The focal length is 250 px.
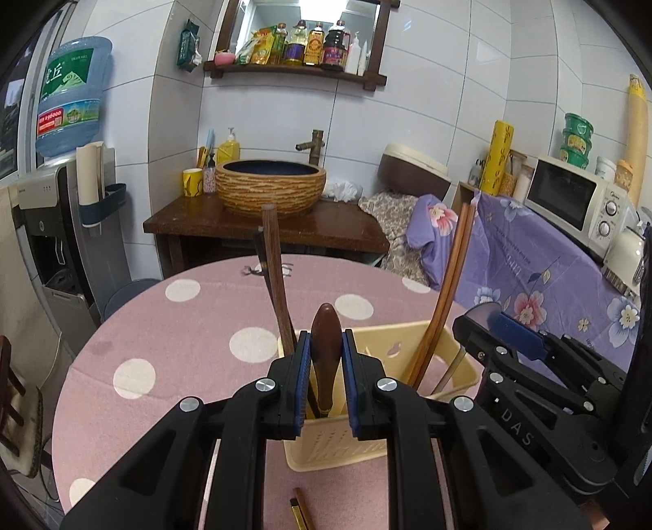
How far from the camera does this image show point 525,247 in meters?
0.67

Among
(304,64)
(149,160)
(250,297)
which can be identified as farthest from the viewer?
(304,64)

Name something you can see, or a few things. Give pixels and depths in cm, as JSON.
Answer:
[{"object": "cream utensil basket", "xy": [326, 453], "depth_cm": 17.4}, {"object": "dark wooden spoon", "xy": [326, 338], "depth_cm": 11.4}, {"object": "counter", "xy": [171, 351], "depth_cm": 30.0}]

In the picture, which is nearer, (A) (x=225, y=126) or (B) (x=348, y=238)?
(B) (x=348, y=238)

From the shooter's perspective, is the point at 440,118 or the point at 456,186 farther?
the point at 456,186

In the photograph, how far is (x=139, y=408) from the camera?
0.692ft

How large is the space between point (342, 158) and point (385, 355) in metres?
1.01

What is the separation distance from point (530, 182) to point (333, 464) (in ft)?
3.75

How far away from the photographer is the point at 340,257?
0.79 m

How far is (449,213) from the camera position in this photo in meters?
0.73

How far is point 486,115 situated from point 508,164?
12.68 inches

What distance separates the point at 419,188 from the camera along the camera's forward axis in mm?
881

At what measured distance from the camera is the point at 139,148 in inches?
22.11

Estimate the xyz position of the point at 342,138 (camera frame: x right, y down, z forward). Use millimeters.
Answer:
(70, -595, 987)

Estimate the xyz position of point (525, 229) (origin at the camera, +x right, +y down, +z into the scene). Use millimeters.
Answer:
(721, -160, 681)

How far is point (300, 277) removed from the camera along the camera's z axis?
1.693 ft

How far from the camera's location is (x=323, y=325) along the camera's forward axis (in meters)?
0.12

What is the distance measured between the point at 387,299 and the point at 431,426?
1.448 ft
